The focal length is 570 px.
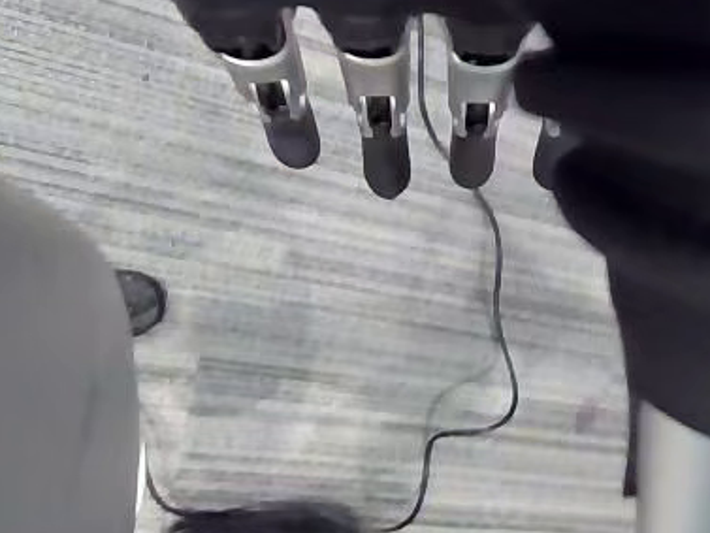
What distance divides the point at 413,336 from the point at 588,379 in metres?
0.232

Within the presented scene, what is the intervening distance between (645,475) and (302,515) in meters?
0.575

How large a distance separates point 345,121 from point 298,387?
27.9cm

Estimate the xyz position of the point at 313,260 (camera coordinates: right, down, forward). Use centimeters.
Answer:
(-4.0, -0.6, 60.3)

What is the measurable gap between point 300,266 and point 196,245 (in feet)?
0.323

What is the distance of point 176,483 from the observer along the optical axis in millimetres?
596

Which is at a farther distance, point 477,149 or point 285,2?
point 477,149

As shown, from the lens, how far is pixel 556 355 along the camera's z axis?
65.5 cm

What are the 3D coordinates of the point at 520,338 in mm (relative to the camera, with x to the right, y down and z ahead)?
(195, 84, 647)

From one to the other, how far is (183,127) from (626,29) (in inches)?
22.06

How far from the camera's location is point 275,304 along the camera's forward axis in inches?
23.62

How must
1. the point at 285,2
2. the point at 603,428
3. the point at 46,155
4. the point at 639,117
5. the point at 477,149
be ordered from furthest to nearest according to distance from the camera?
the point at 603,428, the point at 46,155, the point at 477,149, the point at 285,2, the point at 639,117

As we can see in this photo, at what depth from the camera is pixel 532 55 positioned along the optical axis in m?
0.073

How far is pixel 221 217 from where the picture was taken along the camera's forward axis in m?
0.585

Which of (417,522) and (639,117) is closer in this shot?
(639,117)

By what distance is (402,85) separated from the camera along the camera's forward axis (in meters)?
0.160

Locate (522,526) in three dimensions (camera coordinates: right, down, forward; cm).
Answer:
(19.9, 30.9, 66.0)

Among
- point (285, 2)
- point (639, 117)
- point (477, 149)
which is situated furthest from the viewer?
point (477, 149)

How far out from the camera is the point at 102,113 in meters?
0.562

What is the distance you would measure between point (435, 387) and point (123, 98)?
42.2cm

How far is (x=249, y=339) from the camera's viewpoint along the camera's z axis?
0.598 m

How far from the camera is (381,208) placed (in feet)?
2.006

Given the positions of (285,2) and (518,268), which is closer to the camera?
(285,2)
